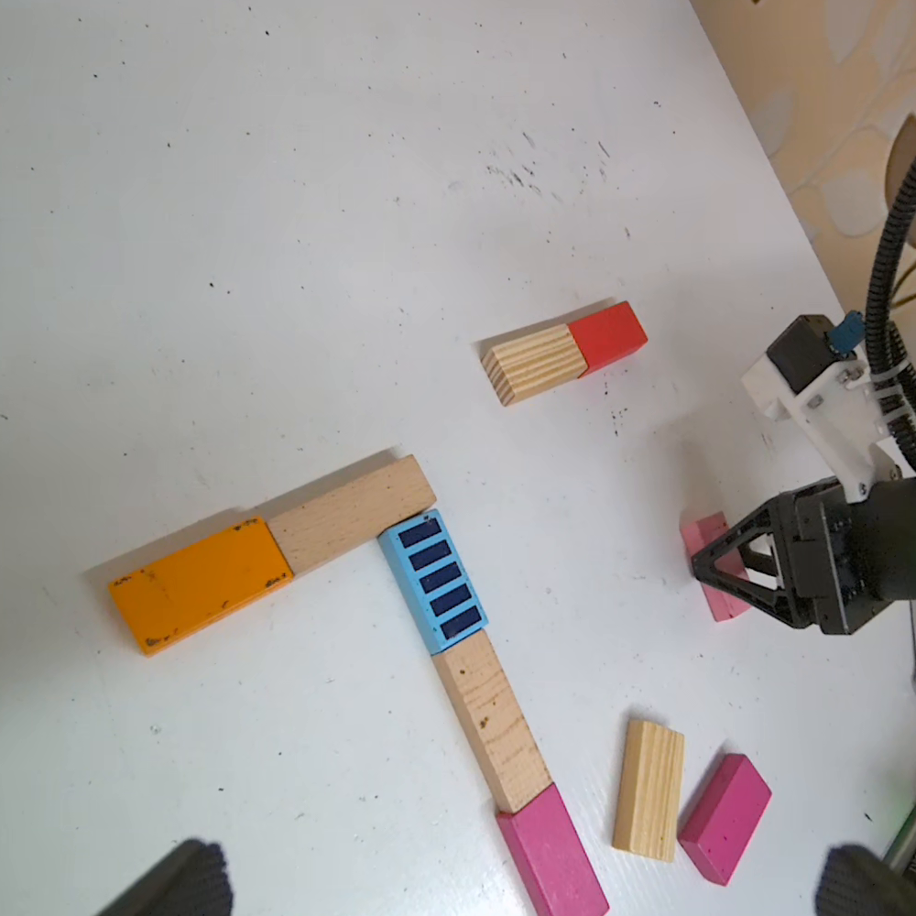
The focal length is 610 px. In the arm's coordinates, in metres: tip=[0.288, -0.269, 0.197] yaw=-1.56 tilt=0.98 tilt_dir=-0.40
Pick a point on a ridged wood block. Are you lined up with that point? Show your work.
Ridged wood block: at (647, 788)
Spot straight below the gripper: (292, 832)
Offset right in the image ~ 0.172 m
Offset up in the image ~ 0.015 m
Image right, in the arm's axes = (cos(yaw), sin(yaw)) = (cos(-1.56), sin(-1.56)) = (0.011, -1.000)
Image up, in the arm's axes = (-sin(yaw), cos(yaw)) = (1.000, 0.011)
Move = offset right * image right + offset up * image up = 0.172 * (0.011, -1.000) + 0.015 * (1.000, 0.011) = (0.017, -0.172) m
Goal = tip + move = (0.288, -0.269) + (0.017, -0.172) = (0.305, -0.441) m
Distance to move = sqrt(0.017**2 + (-0.172)**2) = 0.173 m
Lined up (within 0.02 m)? 0.173 >= 0.02, so no
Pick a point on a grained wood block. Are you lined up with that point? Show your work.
Grained wood block: at (530, 365)
Spot straight below the gripper: (292, 832)
Offset right in the image ~ 0.093 m
Offset up in the image ~ 0.222 m
Image right, in the arm's axes = (cos(yaw), sin(yaw)) = (cos(-1.56), sin(-1.56)) = (0.011, -1.000)
Image up, in the arm's axes = (-sin(yaw), cos(yaw)) = (1.000, 0.011)
Move = offset right * image right + offset up * image up = 0.093 * (0.011, -1.000) + 0.222 * (1.000, 0.011) = (0.223, -0.091) m
Goal = tip + move = (0.288, -0.269) + (0.223, -0.091) = (0.511, -0.360) m
Distance to move = sqrt(0.223**2 + (-0.091)**2) = 0.241 m
Lined up (within 0.02 m)? 0.241 >= 0.02, so no
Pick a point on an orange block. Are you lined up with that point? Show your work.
Orange block: at (198, 584)
Spot straight below the gripper: (292, 832)
Offset right in the image ~ -0.049 m
Offset up in the image ~ 0.081 m
Image right, in the arm's axes = (cos(yaw), sin(yaw)) = (cos(-1.56), sin(-1.56)) = (0.011, -1.000)
Image up, in the arm's axes = (-sin(yaw), cos(yaw)) = (1.000, 0.011)
Move = offset right * image right + offset up * image up = -0.049 * (0.011, -1.000) + 0.081 * (1.000, 0.011) = (0.080, 0.050) m
Goal = tip + move = (0.288, -0.269) + (0.080, 0.050) = (0.368, -0.219) m
Distance to move = sqrt(0.080**2 + 0.050**2) = 0.094 m
Lined up (within 0.02 m)? 0.094 >= 0.02, so no
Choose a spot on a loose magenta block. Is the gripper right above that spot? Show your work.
Loose magenta block: at (725, 815)
Spot straight below the gripper: (292, 832)
Offset right in the image ~ 0.219 m
Offset up in the image ~ 0.003 m
Image right, in the arm's axes = (cos(yaw), sin(yaw)) = (cos(-1.56), sin(-1.56)) = (0.011, -1.000)
Image up, in the arm's axes = (-sin(yaw), cos(yaw)) = (1.000, 0.011)
Move = offset right * image right + offset up * image up = 0.219 * (0.011, -1.000) + 0.003 * (1.000, 0.011) = (0.005, -0.219) m
Goal = tip + move = (0.288, -0.269) + (0.005, -0.219) = (0.293, -0.488) m
Distance to move = sqrt(0.005**2 + (-0.219)**2) = 0.219 m
Lined up (within 0.02 m)? 0.219 >= 0.02, so no
